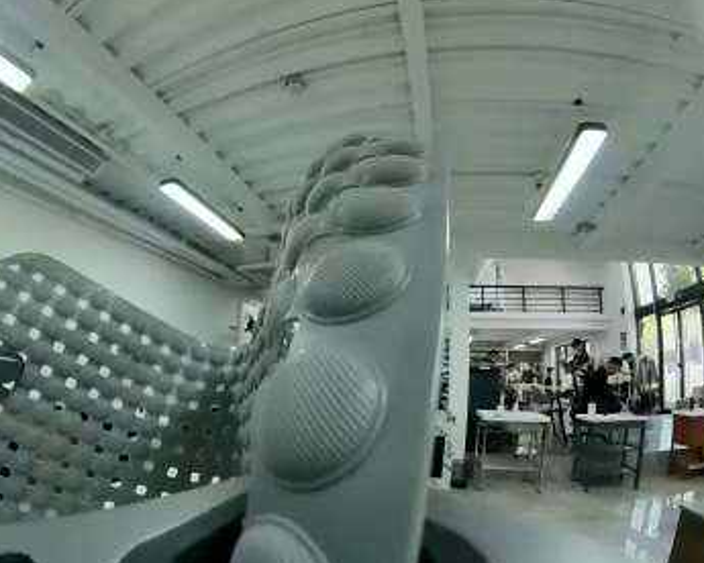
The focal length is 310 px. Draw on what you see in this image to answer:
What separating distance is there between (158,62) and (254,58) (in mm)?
636

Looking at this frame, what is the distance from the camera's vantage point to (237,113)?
2.178 meters

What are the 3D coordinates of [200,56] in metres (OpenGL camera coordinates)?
(-0.928, 1.500, -1.646)

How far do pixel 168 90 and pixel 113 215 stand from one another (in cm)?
153.0

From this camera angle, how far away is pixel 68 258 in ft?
7.229

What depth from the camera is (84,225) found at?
2.395 m

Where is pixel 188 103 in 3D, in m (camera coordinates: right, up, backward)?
(-1.192, 1.391, -1.997)

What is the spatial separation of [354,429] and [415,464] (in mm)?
14

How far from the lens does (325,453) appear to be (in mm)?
57

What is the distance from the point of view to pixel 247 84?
1950mm

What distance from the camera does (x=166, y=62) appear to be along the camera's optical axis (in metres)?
1.607

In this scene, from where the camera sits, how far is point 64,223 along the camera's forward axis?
7.137 feet

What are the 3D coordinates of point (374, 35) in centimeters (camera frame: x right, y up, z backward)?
(17.3, 151.8, -167.1)

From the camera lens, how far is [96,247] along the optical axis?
2.520 meters

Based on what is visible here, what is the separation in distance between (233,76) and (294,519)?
247.3 centimetres

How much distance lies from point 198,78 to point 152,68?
330mm

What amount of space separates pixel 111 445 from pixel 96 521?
255 millimetres

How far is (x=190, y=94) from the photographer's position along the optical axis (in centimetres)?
193.2
